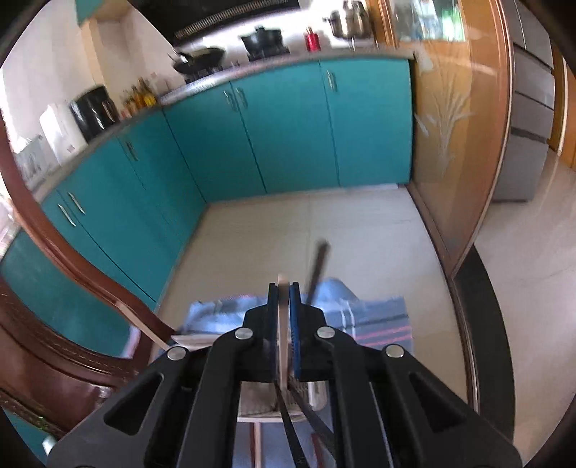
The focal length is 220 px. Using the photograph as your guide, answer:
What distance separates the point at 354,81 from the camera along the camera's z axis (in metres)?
0.766

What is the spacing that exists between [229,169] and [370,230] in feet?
2.701

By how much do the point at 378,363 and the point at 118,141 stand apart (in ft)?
3.432

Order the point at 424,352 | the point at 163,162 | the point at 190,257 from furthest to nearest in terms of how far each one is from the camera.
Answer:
the point at 190,257 > the point at 163,162 > the point at 424,352

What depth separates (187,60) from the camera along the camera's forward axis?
2.615 ft

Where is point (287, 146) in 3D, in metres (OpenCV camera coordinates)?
(0.011, -0.440, 1.056)

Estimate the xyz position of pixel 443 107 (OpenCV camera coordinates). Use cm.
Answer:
(59.4, -47.4, 56.8)

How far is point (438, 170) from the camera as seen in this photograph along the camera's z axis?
740 millimetres

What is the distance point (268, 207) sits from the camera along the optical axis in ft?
4.193

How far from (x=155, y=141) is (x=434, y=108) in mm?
1281

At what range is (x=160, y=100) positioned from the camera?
877 millimetres

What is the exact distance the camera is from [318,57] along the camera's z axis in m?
0.708

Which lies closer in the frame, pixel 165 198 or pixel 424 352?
pixel 424 352

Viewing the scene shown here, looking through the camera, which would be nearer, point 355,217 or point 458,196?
point 458,196

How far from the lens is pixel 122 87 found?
0.992 meters

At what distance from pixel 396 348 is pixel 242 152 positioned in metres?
1.170

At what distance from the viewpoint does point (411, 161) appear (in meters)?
1.008
